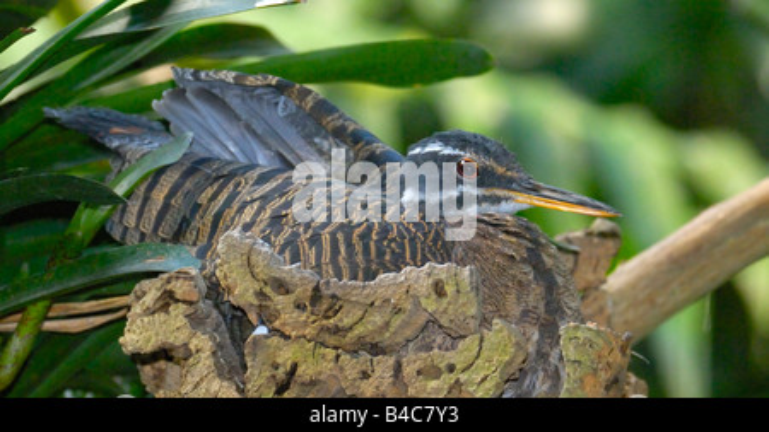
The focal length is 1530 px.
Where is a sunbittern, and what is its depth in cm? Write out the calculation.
Location: (267, 181)
Endpoints: (52, 115), (616, 212)
Size in the image = √((616 - 52)² + (212 - 115)²) = 572 px
Actual size ≈ 28.5 cm
Depth = focal length · actual size / size in the image = 1530 · 28.5 / 572 = 76.2 cm
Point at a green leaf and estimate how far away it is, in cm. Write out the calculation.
Location: (342, 67)
Endpoints: (79, 101), (486, 53)
Size in the image = √((486 - 79)² + (101 - 53)²) = 410 px
Actual size ≈ 21.8 cm
Depth = focal length · actual size / size in the image = 1530 · 21.8 / 410 = 81.4 cm
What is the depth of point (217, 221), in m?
0.74
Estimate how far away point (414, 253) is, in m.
0.69
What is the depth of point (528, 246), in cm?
71.7
